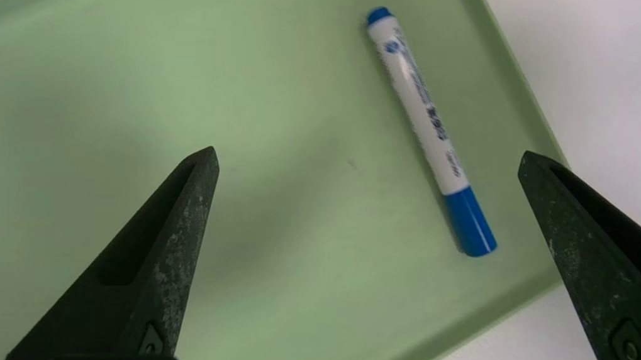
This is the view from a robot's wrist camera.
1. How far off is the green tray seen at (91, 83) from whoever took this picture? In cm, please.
21.5
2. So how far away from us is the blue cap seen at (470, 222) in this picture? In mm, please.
217
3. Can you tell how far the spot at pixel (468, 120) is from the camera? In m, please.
0.231
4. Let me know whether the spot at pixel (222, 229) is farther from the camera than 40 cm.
no
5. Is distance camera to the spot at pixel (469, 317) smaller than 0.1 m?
no
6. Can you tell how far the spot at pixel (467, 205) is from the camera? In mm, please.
216
